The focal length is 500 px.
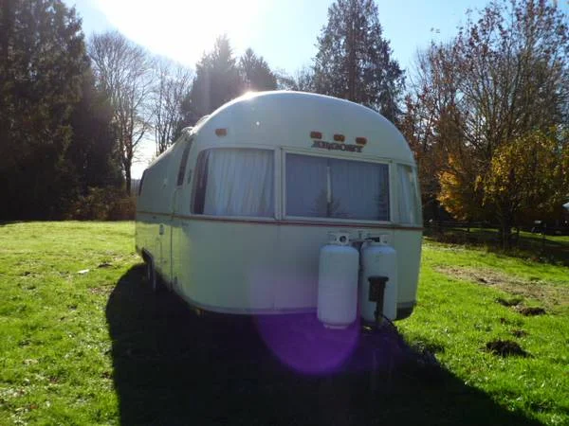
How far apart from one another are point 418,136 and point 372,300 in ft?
71.5

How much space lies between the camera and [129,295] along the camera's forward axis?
8.38m

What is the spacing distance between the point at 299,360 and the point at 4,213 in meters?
30.6

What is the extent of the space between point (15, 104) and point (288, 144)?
28.0 m

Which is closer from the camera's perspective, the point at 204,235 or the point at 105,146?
the point at 204,235

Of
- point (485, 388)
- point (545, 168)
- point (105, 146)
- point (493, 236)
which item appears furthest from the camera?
point (105, 146)

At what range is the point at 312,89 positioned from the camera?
33625 mm

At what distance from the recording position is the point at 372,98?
32.3 meters

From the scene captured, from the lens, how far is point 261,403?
14.0 feet

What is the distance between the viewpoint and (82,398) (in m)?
4.33

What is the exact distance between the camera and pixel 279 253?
15.7 feet

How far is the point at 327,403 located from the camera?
4305mm

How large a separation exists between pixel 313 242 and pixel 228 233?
0.85m

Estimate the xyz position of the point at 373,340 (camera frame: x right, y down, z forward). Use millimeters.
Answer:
(843, 1212, 4762)

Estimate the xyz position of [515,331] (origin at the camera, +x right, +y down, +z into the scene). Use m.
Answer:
(3.04, 1.57, 6.59)

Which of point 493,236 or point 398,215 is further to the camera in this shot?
point 493,236

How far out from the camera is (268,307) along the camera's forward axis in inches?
188

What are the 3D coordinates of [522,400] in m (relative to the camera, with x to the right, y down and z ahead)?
(2.08, 1.64, 4.38)

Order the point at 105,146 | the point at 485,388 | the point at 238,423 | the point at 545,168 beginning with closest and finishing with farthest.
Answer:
the point at 238,423 → the point at 485,388 → the point at 545,168 → the point at 105,146

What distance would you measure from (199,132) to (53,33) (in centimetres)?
3108

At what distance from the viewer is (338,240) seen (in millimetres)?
4762

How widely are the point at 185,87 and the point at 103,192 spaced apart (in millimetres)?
14384

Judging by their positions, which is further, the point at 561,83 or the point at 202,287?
the point at 561,83
